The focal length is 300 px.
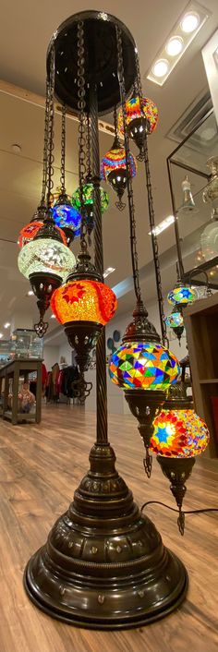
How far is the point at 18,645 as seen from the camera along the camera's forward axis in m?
0.43

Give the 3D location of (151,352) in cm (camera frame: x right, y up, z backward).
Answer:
(7, -4, -47)

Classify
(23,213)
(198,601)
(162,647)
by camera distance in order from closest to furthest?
(162,647)
(198,601)
(23,213)

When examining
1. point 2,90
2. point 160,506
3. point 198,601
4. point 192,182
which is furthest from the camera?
point 192,182

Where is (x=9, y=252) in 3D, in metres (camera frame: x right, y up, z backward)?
(-1.59, 1.18, -4.73)

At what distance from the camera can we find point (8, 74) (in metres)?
2.03

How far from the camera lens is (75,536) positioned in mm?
547

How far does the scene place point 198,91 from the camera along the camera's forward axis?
2.18 meters

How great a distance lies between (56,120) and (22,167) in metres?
0.70

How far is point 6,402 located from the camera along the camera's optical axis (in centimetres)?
464

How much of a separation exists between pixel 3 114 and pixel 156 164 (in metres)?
1.40

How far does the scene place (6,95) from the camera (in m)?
2.08

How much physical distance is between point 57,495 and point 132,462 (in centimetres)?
71

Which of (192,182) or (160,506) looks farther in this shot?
(192,182)

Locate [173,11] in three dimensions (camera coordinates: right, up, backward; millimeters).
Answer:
(366, 1794, -1687)

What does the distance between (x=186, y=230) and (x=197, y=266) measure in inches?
15.7

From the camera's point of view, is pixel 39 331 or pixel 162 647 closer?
pixel 162 647

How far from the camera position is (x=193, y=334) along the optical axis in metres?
1.88

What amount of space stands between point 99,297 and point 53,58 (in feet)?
2.04

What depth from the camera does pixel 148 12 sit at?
5.56 ft

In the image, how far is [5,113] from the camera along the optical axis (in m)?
2.25

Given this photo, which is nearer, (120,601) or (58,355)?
(120,601)

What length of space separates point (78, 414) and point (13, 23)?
5.49 m
